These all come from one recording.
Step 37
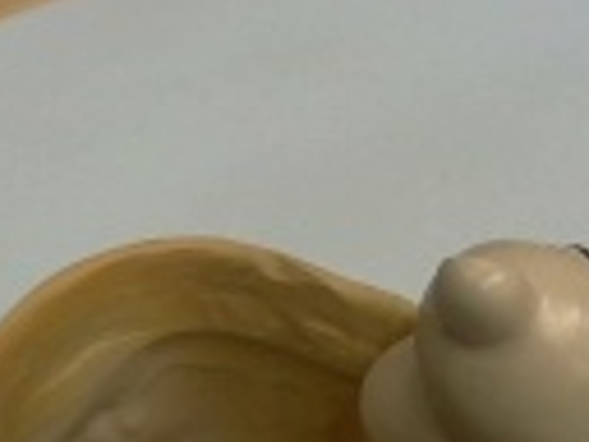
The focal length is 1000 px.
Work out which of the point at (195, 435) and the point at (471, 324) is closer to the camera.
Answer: the point at (471, 324)
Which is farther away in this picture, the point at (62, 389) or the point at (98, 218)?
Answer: the point at (98, 218)
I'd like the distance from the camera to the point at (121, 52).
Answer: 329 mm
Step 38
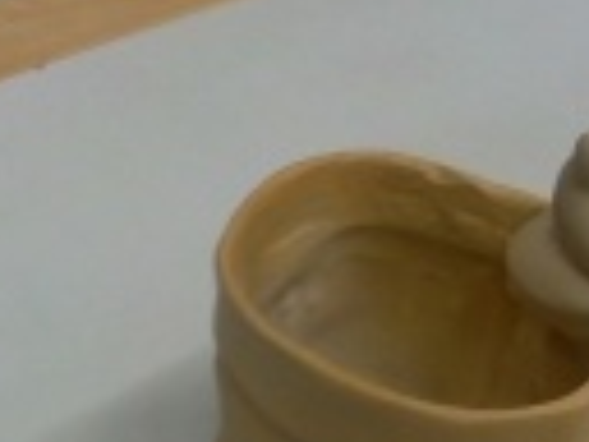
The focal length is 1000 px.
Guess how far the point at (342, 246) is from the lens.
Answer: 215 mm
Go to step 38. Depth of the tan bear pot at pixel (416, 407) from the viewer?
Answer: 153 mm
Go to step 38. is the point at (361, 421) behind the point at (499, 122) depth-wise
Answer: nope
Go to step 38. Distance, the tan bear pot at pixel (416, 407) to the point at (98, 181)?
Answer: 193 mm
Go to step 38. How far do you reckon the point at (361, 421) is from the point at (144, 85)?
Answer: 238 mm
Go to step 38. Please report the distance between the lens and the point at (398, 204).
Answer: 210 mm
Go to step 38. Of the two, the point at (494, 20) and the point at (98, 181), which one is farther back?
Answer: the point at (494, 20)
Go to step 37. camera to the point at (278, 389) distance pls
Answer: 160 mm
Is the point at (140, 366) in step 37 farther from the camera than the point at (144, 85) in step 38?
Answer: nope
